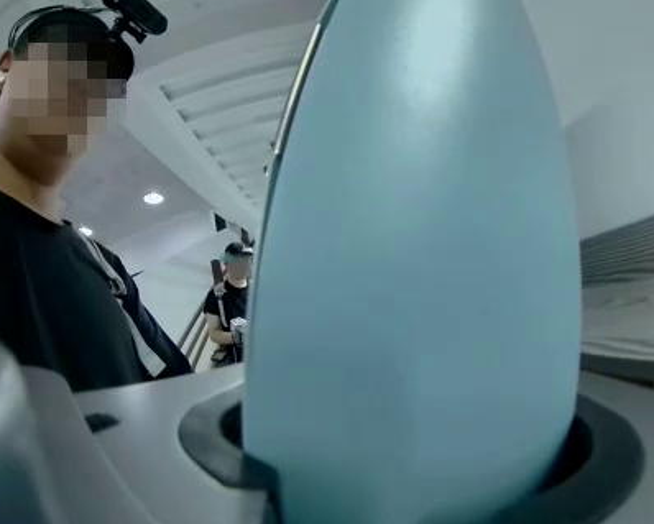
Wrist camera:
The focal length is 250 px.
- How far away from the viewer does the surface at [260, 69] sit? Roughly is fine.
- approx. 1.5 metres
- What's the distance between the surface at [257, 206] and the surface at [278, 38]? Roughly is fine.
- approx. 2.4 metres
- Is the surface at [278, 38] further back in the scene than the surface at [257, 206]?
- no
